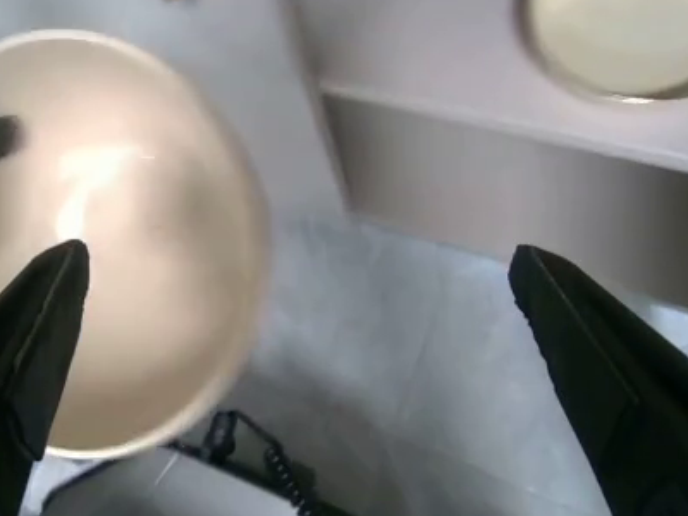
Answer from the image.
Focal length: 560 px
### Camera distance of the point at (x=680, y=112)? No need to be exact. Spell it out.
Forty centimetres.

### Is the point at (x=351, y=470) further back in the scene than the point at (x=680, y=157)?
Yes.

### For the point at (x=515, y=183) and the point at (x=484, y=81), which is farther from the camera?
The point at (x=515, y=183).

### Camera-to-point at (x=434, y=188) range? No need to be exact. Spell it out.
Seventy-three centimetres.

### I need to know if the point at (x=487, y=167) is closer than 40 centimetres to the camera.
No.

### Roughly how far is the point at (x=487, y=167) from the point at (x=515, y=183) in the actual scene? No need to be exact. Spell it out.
Four centimetres.

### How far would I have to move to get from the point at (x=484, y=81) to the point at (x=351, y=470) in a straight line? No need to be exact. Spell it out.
Fifty-five centimetres.

